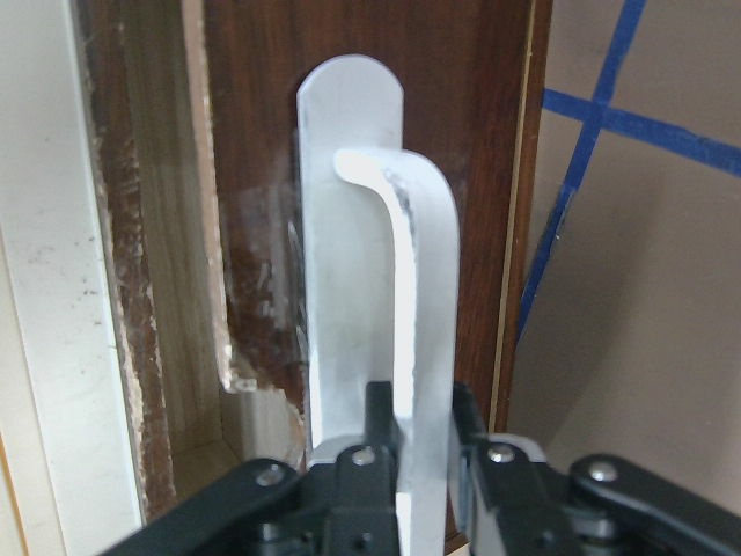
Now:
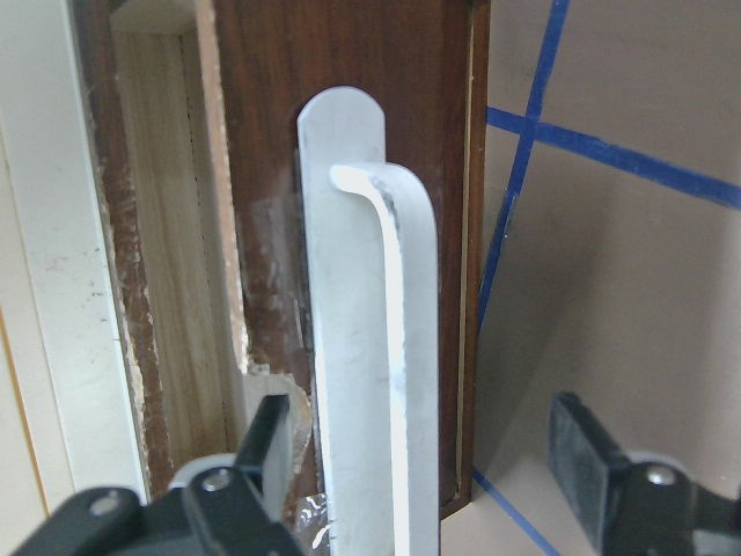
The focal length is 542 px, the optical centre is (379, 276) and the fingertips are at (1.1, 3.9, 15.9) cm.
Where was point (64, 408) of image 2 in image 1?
[47, 426]
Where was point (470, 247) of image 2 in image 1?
[515, 247]
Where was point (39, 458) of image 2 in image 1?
[17, 483]
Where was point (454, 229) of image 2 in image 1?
[499, 227]
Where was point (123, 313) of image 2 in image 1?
[121, 316]
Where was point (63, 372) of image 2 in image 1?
[47, 384]
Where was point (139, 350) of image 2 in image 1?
[139, 360]
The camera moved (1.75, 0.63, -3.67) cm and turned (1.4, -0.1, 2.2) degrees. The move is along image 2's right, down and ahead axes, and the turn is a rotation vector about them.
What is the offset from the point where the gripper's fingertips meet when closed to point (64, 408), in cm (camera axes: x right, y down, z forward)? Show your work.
Match in image 1: (47, 426)
Lens distortion: small
Without the rotation = (47, 426) rotated by (-1.4, 0.1, -2.2) degrees = (52, 453)
Shift in y = 453 − 408 = 45 px
Pixels from centre = 453 − 276 = 177 px
Depth = (focal length × move down − pixels from centre × move ahead) / shift = (542 × 0.63 − 177 × (-3.67)) / 45 = (341.46 − (-649.59)) / 45 = 991.05 / 45 = 22.0 cm
Right of the camera = (x − centre x) × depth / focal length = (64 − 379) × 22.0 / 542 = -12.8 cm
Down from the camera = (y − centre y) × depth / focal length = (408 − 276) × 22.0 / 542 = 5.4 cm
From the fingertips = (right, down, depth) − fingertips = (-12.8, 5.4, 22.0) − (1.1, 3.9, 15.9) = (-13.9, 1.5, 6.1) cm
Is that point where the fingertips would close? no
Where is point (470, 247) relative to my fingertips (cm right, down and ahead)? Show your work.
Match in image 1: (515, 247)
Lens distortion: small
Without the rotation = (515, 247) rotated by (-1.4, 0.1, -2.2) degrees = (515, 255)
Shift in x = 515 − 470 = 45 px
Pixels from centre = 515 − 379 = 136 px
Depth = (focal length × move right − pixels from centre × move ahead) / shift = (542 × 1.75 − 136 × (-3.67)) / 45 = (948.5 − (-499.12)) / 45 = 1447.62 / 45 = 32.2 cm
Right of the camera = (x − centre x) × depth / focal length = (470 − 379) × 32.2 / 542 = 5.4 cm
Down from the camera = (y − centre y) × depth / focal length = (247 − 276) × 32.2 / 542 = -1.7 cm
From the fingertips = (right, down, depth) − fingertips = (5.4, -1.7, 32.2) − (1.1, 3.9, 15.9) = (4.3, -5.6, 16.3) cm
Is that point where the fingertips would close? no
